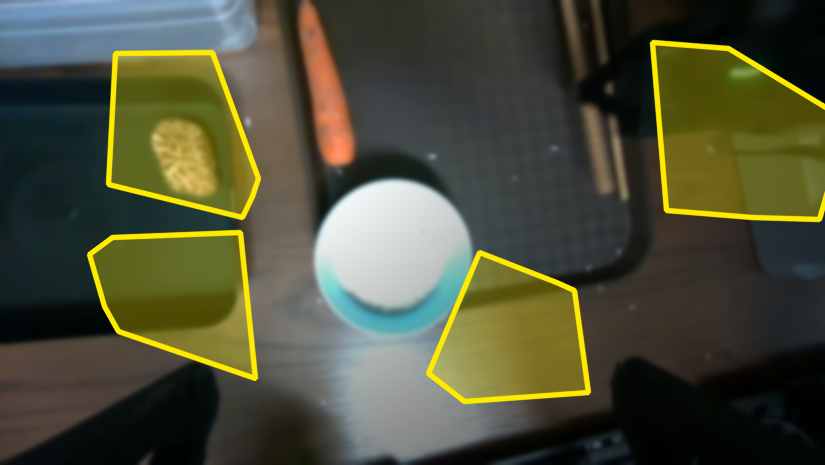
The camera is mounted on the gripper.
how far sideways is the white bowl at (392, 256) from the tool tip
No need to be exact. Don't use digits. Nineteen millimetres left.
